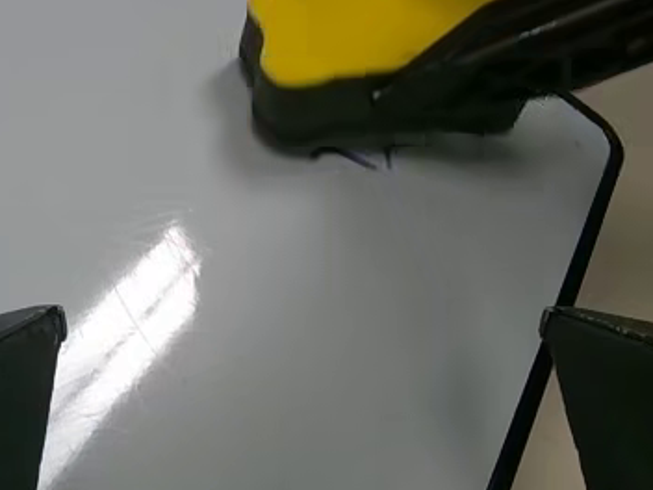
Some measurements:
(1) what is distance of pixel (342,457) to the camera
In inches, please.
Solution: 5.7
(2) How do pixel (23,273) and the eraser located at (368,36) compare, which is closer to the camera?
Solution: pixel (23,273)
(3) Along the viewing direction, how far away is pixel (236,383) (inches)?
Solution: 5.7
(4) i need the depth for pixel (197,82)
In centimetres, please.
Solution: 18.4
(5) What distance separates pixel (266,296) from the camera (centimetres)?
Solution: 15.9
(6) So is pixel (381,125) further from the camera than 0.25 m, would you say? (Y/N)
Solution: N.
